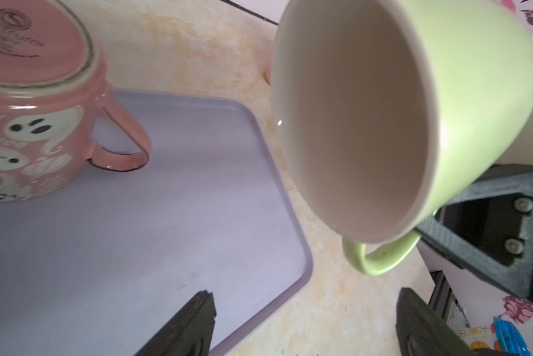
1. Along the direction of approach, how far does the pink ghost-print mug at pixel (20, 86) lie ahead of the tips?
2.1 in.
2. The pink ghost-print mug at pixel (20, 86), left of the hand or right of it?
Left.
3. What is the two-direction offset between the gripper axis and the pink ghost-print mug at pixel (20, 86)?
Left 5.2 in, up 2.7 in.
